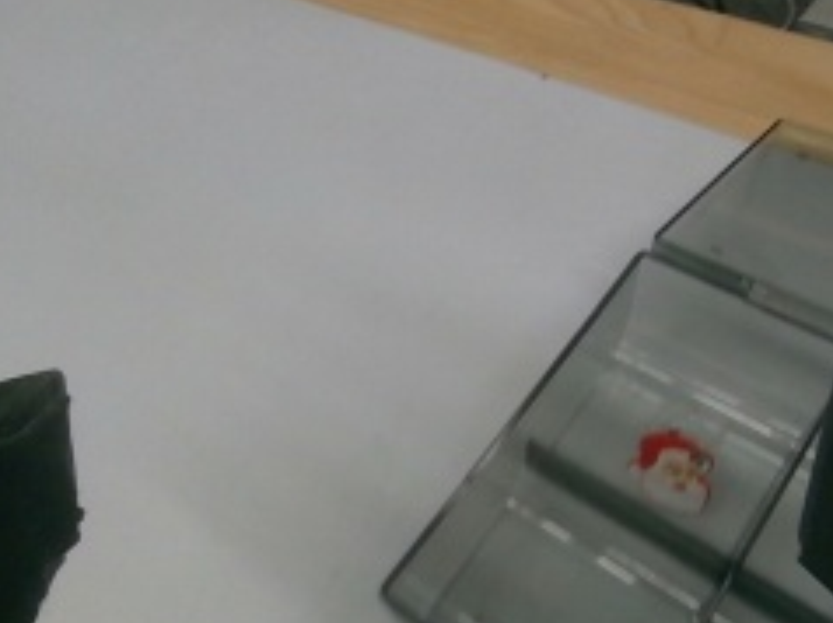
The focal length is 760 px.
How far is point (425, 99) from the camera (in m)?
0.332
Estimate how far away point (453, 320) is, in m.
0.268
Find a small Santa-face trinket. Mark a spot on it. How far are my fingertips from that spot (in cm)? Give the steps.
Where the fingertips would meet: at (419, 404), depth: about 11.2 cm
Small Santa-face trinket: at (673, 463), depth: about 22.2 cm
Forward = object depth - fingertip depth = 22.2 - 11.2 = 11.0 cm
Right of the fingertips: about 8.3 cm
Down from the fingertips: about 2.4 cm
Total distance = sqrt(forward^2 + right^2 + down^2) = sqrt(11.0^2 + 8.3^2 + 2.4^2) = 14.0 cm
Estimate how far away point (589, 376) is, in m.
0.227
